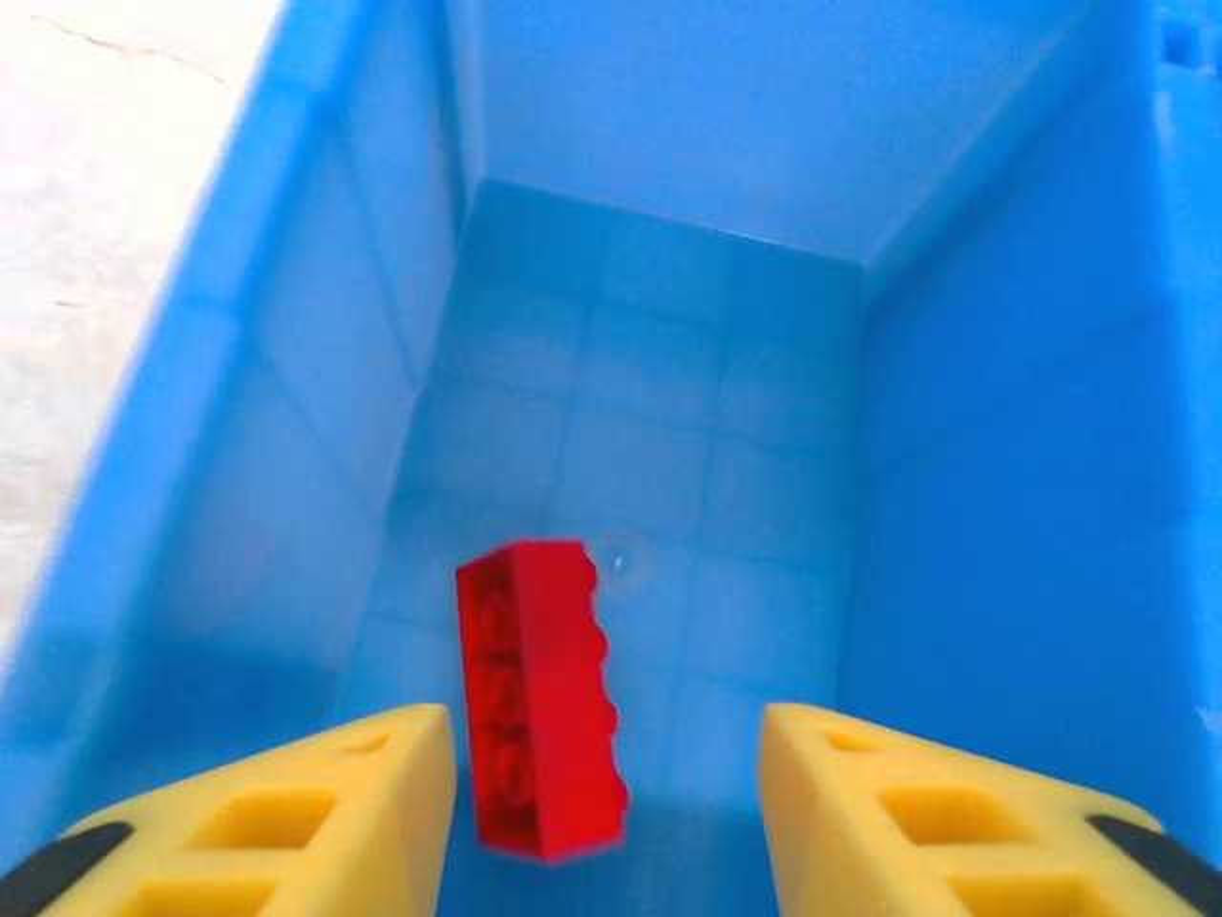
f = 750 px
Q: For this image, determine the depth of the red lego. Roughly is fine.
A: approximately 14 cm
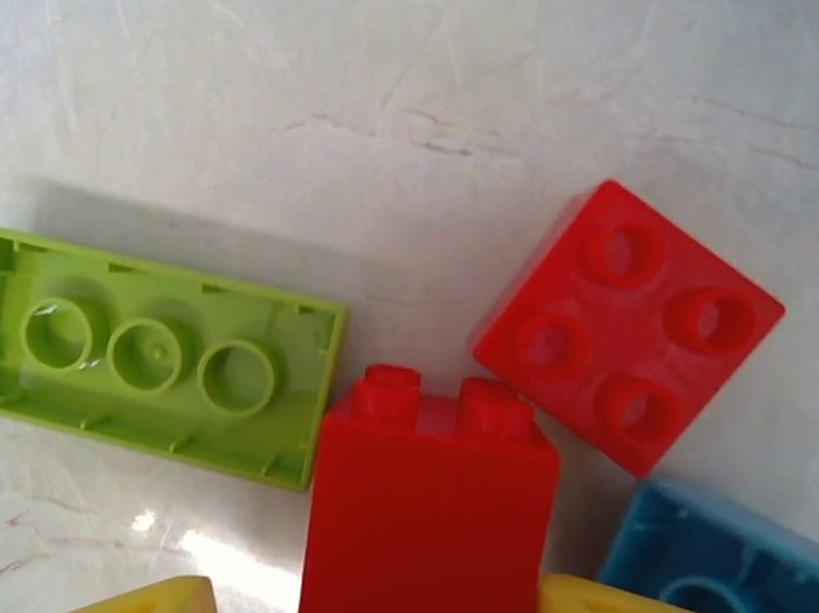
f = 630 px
Q: For this image, determine the depth of the upturned green brick at 150,356. Roughly is fine.
A: approximately 11 cm
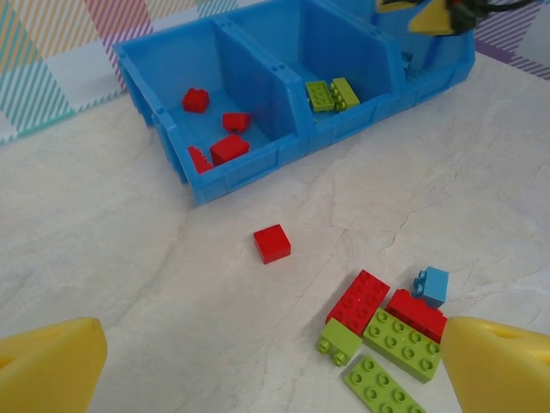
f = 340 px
Q: For this image, determine the depth of the table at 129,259. Roughly is fine.
A: approximately 37 cm
